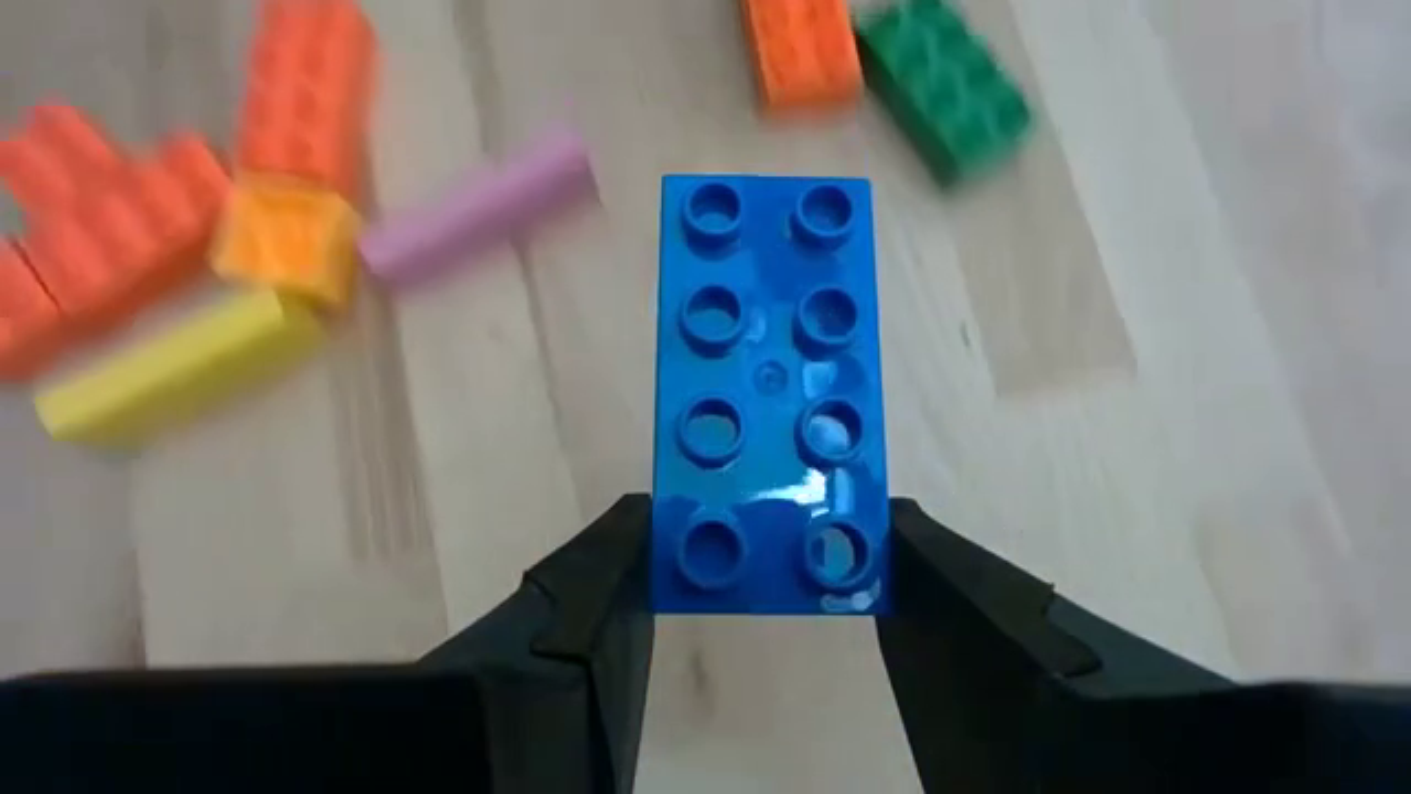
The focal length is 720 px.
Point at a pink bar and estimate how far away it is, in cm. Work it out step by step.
Location: (501, 199)
Edges: (368, 267), (587, 158)
Span in pixels = √((587 − 368)² + (267 − 158)²) = 245 px
Actual span ≈ 7.5 cm
Depth = focal length × actual span ÷ span in pixels = 720 × 7.5 ÷ 245 = 22.0 cm
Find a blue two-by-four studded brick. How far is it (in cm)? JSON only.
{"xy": [772, 528], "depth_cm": 9.4}
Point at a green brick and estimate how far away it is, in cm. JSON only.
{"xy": [938, 80], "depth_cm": 23.1}
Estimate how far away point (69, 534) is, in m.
0.23
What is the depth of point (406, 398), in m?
0.23
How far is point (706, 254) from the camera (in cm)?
10.5
